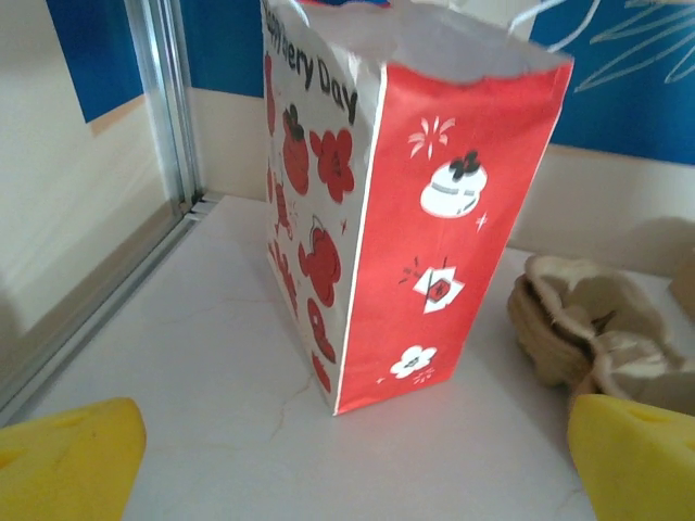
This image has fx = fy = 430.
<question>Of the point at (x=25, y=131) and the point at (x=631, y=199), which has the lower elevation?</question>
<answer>point at (x=631, y=199)</answer>
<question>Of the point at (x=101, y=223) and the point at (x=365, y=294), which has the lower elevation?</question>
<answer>point at (x=101, y=223)</answer>
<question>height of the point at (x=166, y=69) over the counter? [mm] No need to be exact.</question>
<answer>156</answer>
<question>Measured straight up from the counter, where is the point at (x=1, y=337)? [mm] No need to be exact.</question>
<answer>0</answer>
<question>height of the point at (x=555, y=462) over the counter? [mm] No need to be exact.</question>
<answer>0</answer>
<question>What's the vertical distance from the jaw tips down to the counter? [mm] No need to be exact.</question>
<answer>222</answer>
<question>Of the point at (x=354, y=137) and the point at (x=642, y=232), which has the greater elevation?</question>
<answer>point at (x=354, y=137)</answer>
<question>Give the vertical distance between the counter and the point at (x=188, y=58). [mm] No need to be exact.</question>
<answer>164</answer>
